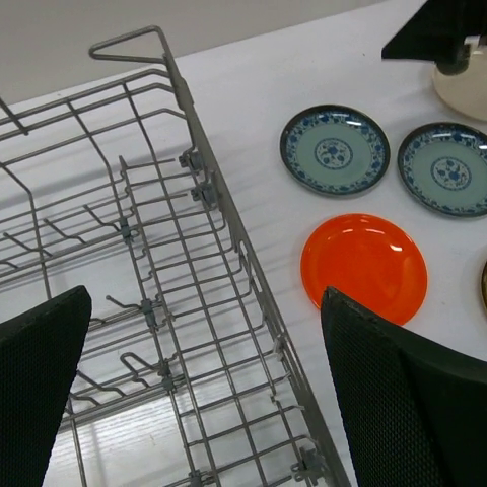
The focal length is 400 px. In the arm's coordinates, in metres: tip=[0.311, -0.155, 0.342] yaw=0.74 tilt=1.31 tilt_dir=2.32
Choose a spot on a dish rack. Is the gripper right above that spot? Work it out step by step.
Dish rack: pixel (93, 188)
Where the gripper would land: (217, 384)
Error right in the picture ~ -0.176 m
Error up in the picture ~ 0.257 m
Picture right, in the arm's axes = (cos(yaw), sin(yaw)) = (cos(0.74), sin(0.74)) = (0.738, 0.674)
Picture up, in the arm's axes = (-sin(yaw), cos(yaw)) = (-0.674, 0.738)
Move = error right * picture right + error up * picture up = -0.176 * (0.738, 0.674) + 0.257 * (-0.674, 0.738) = (-0.303, 0.071) m
New position = tip + move = (0.311, -0.155) + (-0.303, 0.071) = (0.008, -0.084) m
Length of the move = sqrt((-0.303)**2 + 0.071**2) = 0.311 m
Lined up (within 0.02 m)? 0.311 >= 0.02, so no
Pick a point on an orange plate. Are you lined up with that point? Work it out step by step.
Orange plate: pixel (359, 254)
Where the gripper would land: (217, 384)
Error right in the picture ~ 0.176 m
Error up in the picture ~ 0.155 m
Picture right, in the arm's axes = (cos(yaw), sin(yaw)) = (cos(0.74), sin(0.74)) = (0.738, 0.674)
Picture up, in the arm's axes = (-sin(yaw), cos(yaw)) = (-0.674, 0.738)
Move = error right * picture right + error up * picture up = 0.176 * (0.738, 0.674) + 0.155 * (-0.674, 0.738) = (0.025, 0.233) m
New position = tip + move = (0.311, -0.155) + (0.025, 0.233) = (0.336, 0.078) m
Length of the move = sqrt(0.025**2 + 0.233**2) = 0.234 m
Lined up (within 0.02 m)? 0.234 >= 0.02, so no
